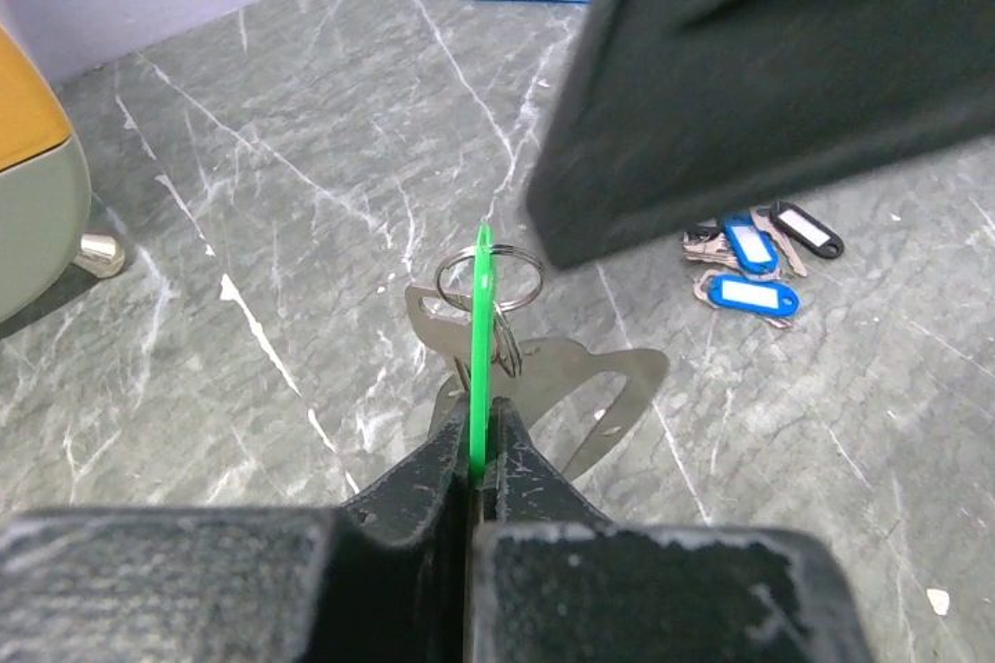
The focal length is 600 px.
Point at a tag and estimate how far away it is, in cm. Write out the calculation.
Position in the image: (737, 293)
Edge pixels: (708, 288), (798, 303)
Size in pixels = √((798 - 708)² + (303 - 288)²) = 91 px
Real size ≈ 5.0 cm
Depth = focal length · real size / size in pixels = 600 · 5.0 / 91 = 33.0 cm
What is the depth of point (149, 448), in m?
0.300
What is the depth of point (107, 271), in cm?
35.4
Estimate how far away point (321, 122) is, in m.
0.428
